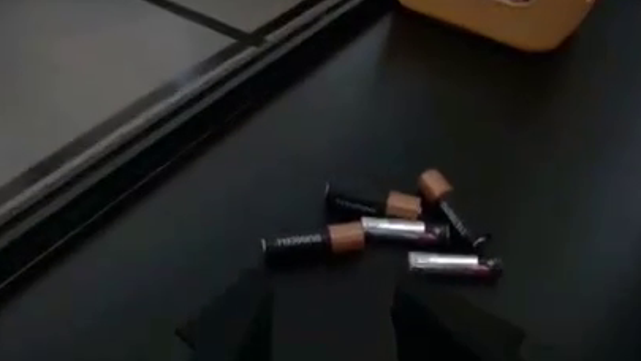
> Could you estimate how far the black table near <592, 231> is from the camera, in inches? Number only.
10.8
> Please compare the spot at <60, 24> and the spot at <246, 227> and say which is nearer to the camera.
spot at <246, 227>
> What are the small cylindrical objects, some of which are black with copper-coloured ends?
Batteries
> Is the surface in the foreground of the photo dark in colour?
Yes, the surface in the foreground is dark.
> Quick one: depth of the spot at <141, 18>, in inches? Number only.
81.2
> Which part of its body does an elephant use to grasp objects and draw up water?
An elephant uses its trunk to grasp objects and draw up water.
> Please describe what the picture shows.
The picture shows five batteries, three black with copper-coloured ends and two largely silver, lying on a black surface, with part of a yellowish-orange object at the top edge and a grey area to the left.
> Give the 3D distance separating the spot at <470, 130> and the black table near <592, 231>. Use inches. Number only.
3.6
